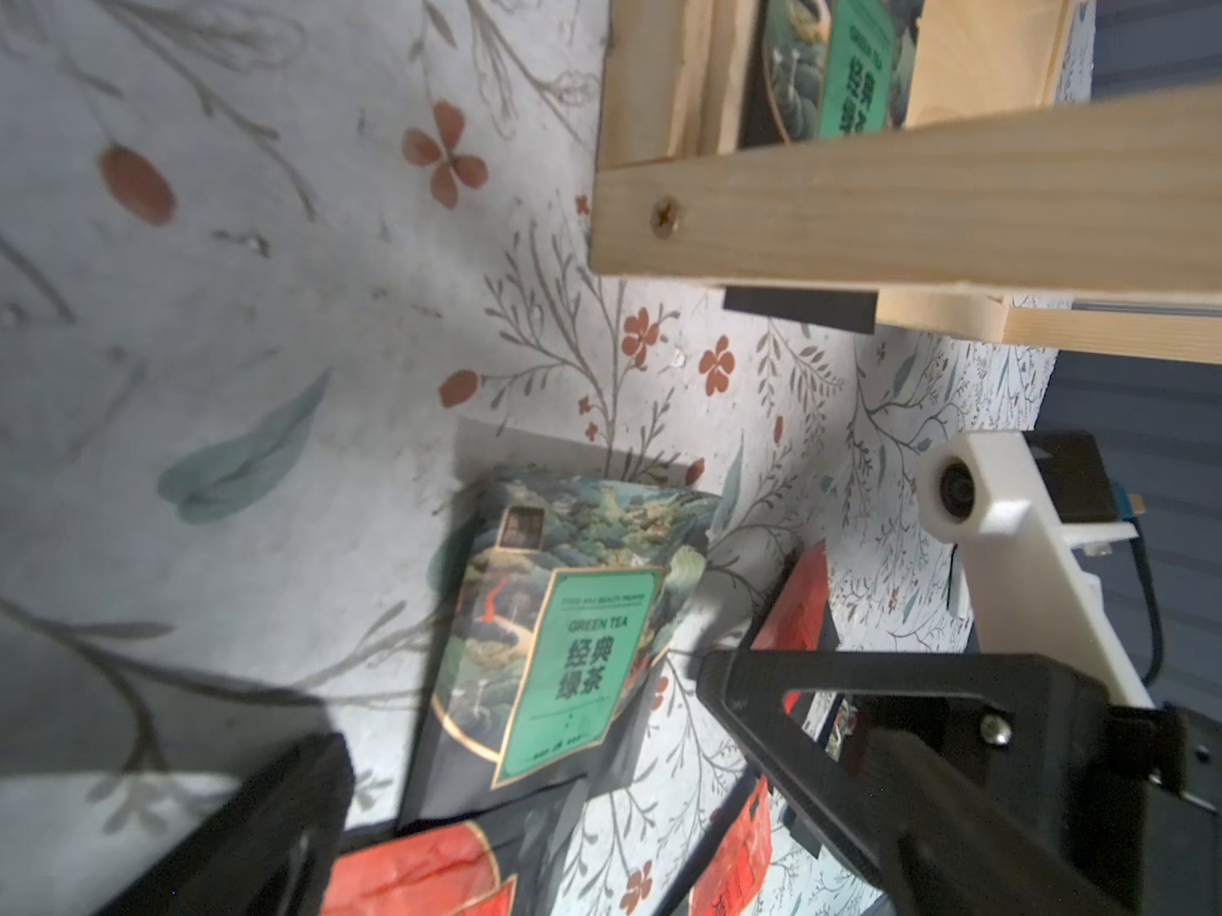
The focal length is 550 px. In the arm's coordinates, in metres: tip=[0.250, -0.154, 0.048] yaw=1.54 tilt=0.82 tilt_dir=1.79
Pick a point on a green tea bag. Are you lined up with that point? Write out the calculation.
Green tea bag: pixel (563, 639)
Going straight down, the gripper lands at: (502, 682)
Offset right in the image ≈ 0.016 m
Offset up in the image ≈ 0.002 m
Image right, in the arm's axes = (cos(yaw), sin(yaw)) = (cos(1.54), sin(1.54)) = (0.031, 1.000)
Image up, in the arm's axes = (-sin(yaw), cos(yaw)) = (-1.000, 0.031)
Move = offset right × image right + offset up × image up = 0.016 × (0.031, 1.000) + 0.002 × (-1.000, 0.031) = (-0.002, 0.016) m
Goal = tip + move = (0.250, -0.154) + (-0.002, 0.016) = (0.248, -0.138) m
Distance to move = √((-0.002)² + 0.016²) = 0.016 m
Lined up (within 0.02 m)? 0.016 < 0.02, so yes
